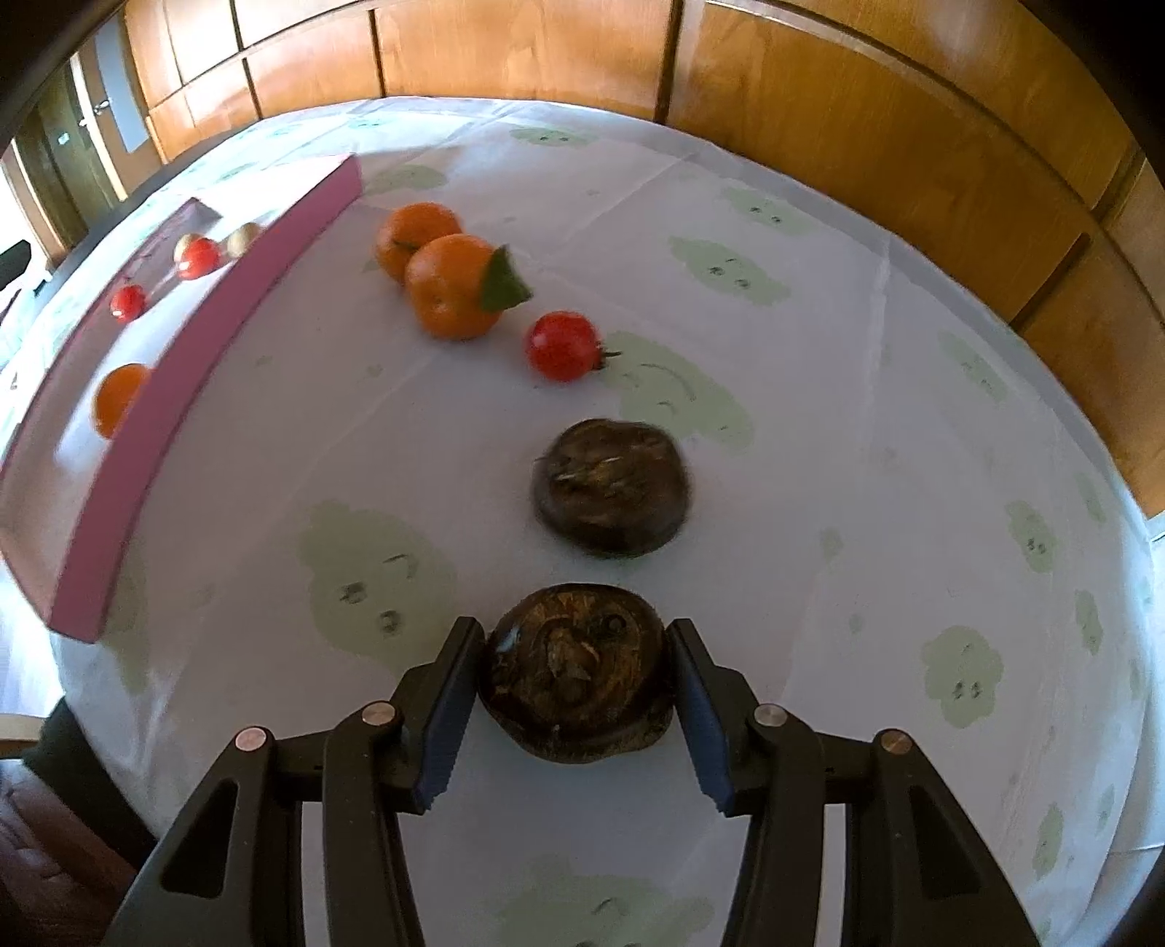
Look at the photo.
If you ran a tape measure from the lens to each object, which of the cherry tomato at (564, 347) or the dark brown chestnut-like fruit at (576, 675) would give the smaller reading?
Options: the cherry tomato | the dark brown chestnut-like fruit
the dark brown chestnut-like fruit
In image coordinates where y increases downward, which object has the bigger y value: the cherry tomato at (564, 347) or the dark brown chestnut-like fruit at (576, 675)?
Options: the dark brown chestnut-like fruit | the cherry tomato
the dark brown chestnut-like fruit
